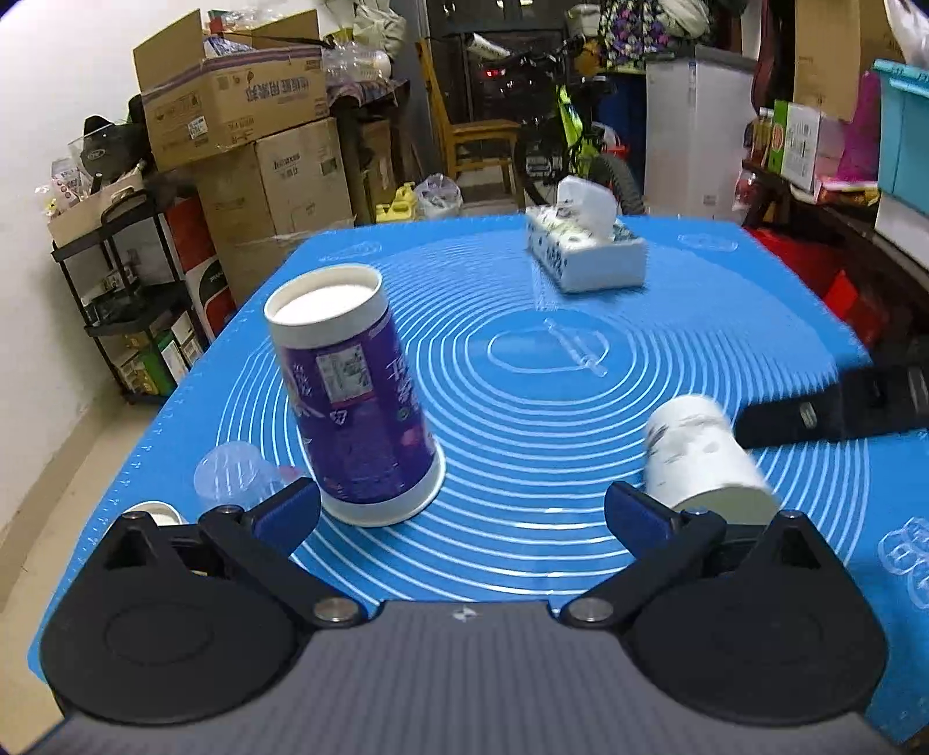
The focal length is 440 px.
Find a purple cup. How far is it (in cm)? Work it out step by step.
Location: (375, 457)
Opposite edges: (295, 416), (411, 378)
Apparent span = √((411 − 295)² + (416 − 378)²) = 122 px
Real span ≈ 5.8 cm
Depth = focal length × real span / apparent span = 440 × 5.8 / 122 = 20.9 cm
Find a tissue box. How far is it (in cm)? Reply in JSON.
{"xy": [582, 261], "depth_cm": 38.5}
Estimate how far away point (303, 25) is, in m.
0.881
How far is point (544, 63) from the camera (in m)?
1.189
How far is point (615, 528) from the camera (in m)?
0.126
